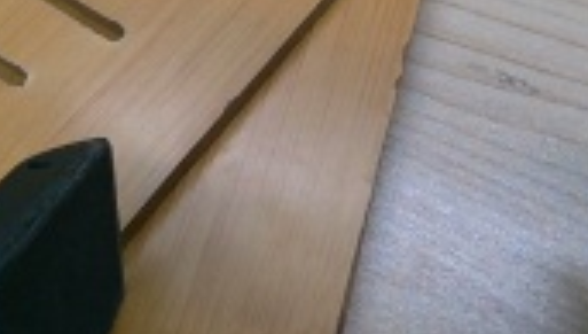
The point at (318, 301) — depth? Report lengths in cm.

10.5cm

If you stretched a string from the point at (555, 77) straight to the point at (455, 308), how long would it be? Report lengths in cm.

4.5cm

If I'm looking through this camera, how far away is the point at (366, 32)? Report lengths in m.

0.125m

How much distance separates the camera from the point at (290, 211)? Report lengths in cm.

11.2cm

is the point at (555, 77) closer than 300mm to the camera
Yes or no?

yes

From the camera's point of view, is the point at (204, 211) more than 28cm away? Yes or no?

no

